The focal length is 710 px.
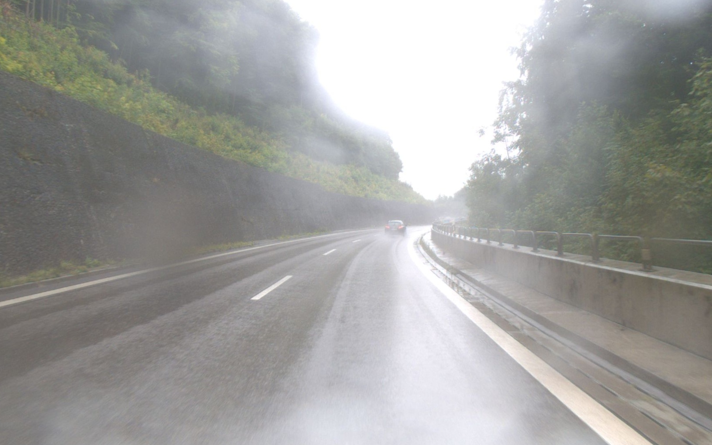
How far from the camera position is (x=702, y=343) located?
7.25 m

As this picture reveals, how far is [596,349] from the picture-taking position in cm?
834

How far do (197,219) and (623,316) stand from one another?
25.5m

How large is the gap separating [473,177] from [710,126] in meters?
32.2

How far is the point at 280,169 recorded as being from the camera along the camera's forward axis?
66.2 metres

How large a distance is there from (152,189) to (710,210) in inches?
765

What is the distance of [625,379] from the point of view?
690 centimetres

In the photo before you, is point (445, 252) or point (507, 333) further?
point (445, 252)

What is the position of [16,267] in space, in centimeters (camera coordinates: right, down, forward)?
(-730, 93, 1546)

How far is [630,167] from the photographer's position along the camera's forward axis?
19716mm

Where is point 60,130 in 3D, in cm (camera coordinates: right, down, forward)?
(-860, -256, 2087)

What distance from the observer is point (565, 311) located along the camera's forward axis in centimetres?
1061

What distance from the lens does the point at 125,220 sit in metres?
23.7

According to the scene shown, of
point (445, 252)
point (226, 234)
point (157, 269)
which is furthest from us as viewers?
point (226, 234)

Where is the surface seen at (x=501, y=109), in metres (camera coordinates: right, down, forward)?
(8.90, -6.60, 43.21)

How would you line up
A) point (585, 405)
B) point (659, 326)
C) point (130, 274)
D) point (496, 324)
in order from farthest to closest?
point (130, 274), point (496, 324), point (659, 326), point (585, 405)

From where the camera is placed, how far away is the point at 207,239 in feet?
108

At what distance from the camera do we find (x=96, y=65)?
48491mm

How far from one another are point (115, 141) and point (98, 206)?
405cm

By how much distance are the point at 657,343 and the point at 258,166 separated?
49093 millimetres

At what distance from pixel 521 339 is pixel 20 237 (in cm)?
1225

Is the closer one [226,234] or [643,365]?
[643,365]

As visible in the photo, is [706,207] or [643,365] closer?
[643,365]
